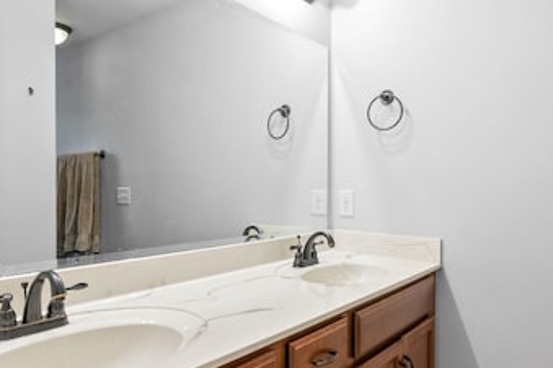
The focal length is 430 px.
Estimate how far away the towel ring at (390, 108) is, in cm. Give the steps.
Endpoints: (386, 89), (386, 132)
Physical span ≈ 18.6 cm
Span in pixels = 132 - 89 = 43 px
Depth = focal length * physical span / span in pixels = 430 * 18.6 / 43 = 186.0 cm
